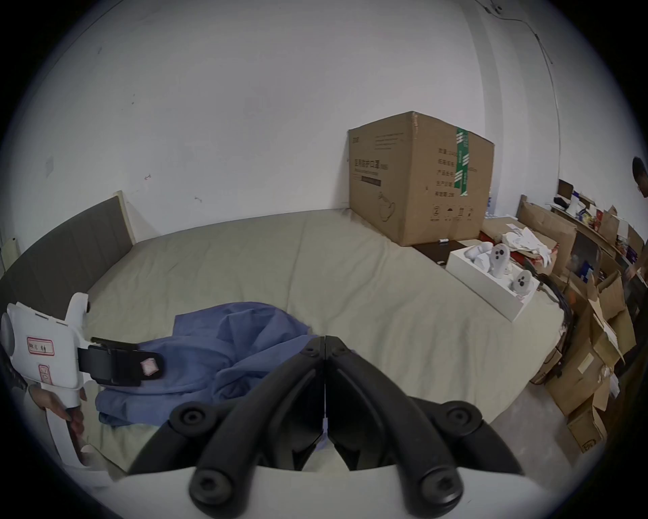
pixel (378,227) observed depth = 857 millimeters
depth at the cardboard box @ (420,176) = 570 millimeters
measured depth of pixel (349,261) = 593 millimeters
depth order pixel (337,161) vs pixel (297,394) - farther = pixel (337,161)
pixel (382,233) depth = 805 millimeters
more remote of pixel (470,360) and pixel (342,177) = pixel (342,177)
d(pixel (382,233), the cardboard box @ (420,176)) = 303 millimeters
